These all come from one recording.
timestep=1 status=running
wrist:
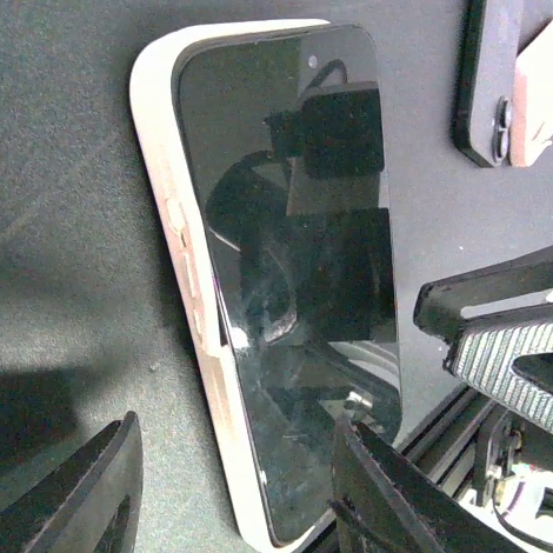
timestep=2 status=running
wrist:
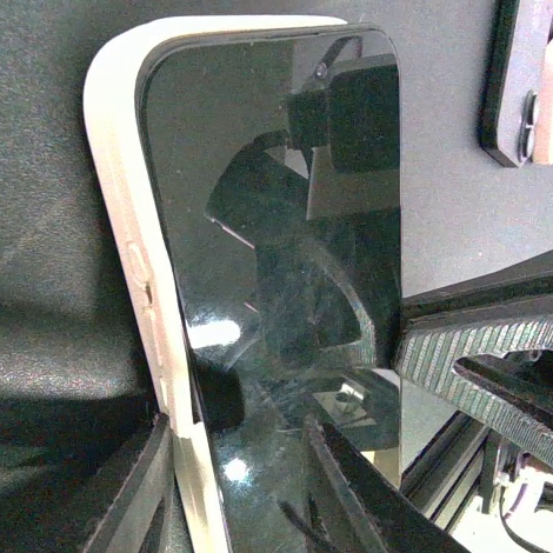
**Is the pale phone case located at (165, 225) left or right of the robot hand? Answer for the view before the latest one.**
Left.

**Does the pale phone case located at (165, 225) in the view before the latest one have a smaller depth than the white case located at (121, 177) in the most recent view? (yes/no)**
No.

